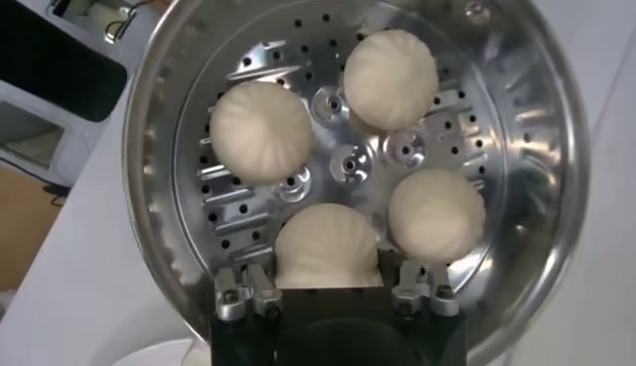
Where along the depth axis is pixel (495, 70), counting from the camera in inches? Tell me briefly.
Somewhere near 10.4 in.
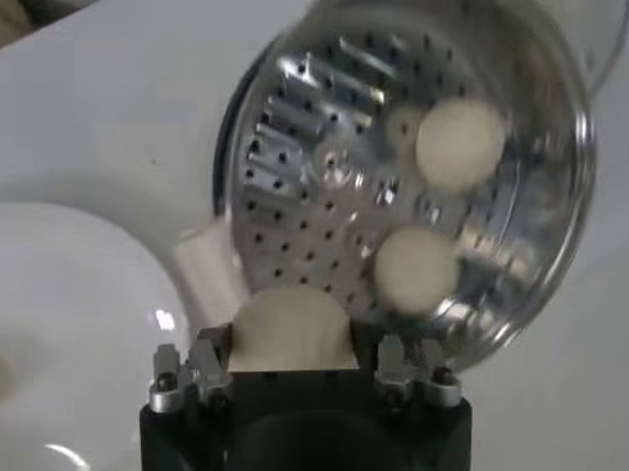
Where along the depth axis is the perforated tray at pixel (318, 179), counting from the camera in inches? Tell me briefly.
Somewhere near 14.2 in.
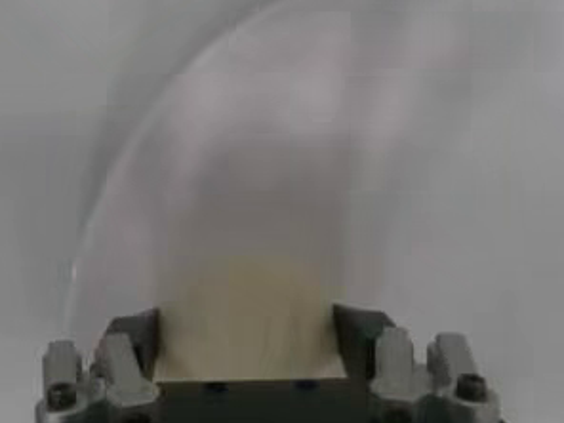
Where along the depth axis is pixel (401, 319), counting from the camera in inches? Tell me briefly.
Somewhere near 10.2 in.
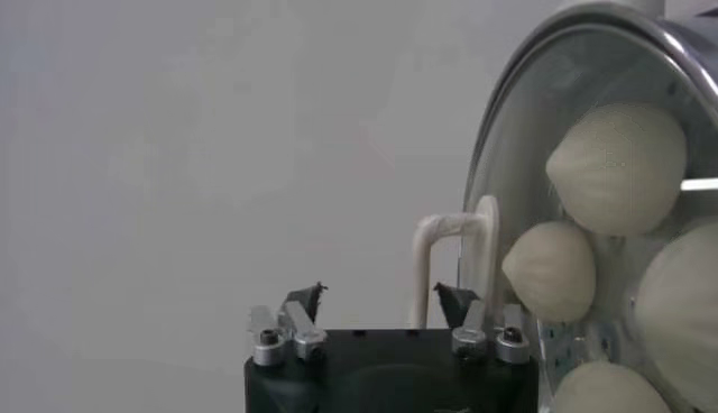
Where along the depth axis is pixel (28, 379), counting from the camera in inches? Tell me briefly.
Somewhere near 19.4 in.
